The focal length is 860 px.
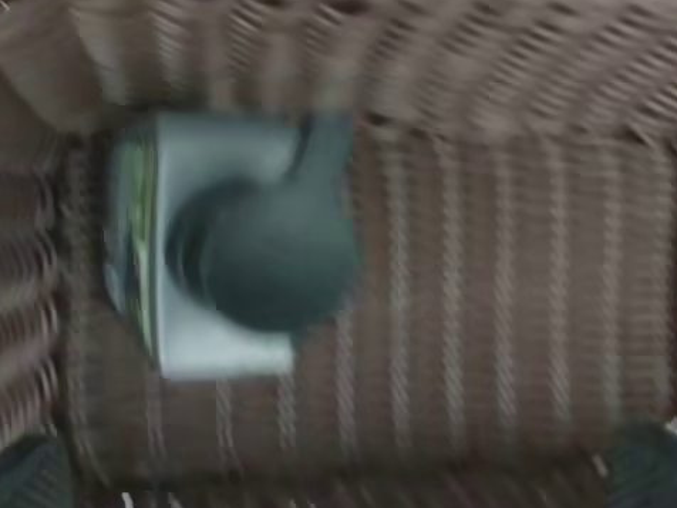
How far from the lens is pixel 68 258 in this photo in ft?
0.967

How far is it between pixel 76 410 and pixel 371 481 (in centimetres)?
11.1

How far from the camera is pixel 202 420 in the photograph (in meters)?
0.312

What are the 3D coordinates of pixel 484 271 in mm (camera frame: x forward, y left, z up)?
(334, -56, -7)

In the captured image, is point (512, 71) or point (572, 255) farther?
point (572, 255)

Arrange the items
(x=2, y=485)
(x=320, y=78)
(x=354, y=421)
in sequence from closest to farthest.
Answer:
1. (x=2, y=485)
2. (x=320, y=78)
3. (x=354, y=421)

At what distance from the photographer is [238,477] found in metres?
0.316

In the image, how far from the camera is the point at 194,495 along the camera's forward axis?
308 millimetres

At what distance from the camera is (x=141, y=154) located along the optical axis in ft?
0.854

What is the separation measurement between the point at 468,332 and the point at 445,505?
0.065m

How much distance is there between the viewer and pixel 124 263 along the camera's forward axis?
274 mm

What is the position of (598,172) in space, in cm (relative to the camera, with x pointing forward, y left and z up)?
(34.2, -10.2, 3.2)

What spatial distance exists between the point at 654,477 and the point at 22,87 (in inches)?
8.02

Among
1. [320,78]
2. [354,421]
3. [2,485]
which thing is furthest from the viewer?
[354,421]

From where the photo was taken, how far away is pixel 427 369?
332mm

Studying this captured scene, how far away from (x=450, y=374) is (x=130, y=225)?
0.138 m

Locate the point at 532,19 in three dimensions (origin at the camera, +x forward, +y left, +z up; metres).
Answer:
(0.245, -0.055, 0.066)

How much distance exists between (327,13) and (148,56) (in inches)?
2.17

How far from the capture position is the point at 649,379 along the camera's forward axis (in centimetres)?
35.5

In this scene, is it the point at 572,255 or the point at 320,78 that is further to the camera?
the point at 572,255

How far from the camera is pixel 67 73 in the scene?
25.1cm

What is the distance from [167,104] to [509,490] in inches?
7.38

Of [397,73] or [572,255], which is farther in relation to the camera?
[572,255]
